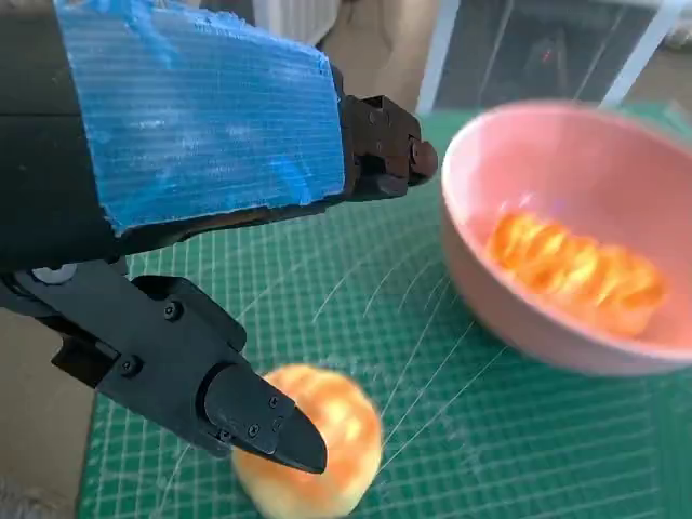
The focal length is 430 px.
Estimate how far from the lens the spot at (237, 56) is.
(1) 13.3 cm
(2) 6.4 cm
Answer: (2)
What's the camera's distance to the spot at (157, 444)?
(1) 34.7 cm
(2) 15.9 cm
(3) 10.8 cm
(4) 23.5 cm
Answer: (4)
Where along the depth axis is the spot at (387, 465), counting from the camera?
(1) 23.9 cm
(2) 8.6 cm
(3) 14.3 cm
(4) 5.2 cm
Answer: (1)
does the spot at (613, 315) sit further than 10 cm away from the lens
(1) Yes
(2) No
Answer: (1)
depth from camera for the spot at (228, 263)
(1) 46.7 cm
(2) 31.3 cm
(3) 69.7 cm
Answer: (2)
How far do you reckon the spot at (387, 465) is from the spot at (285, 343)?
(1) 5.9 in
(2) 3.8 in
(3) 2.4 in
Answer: (2)
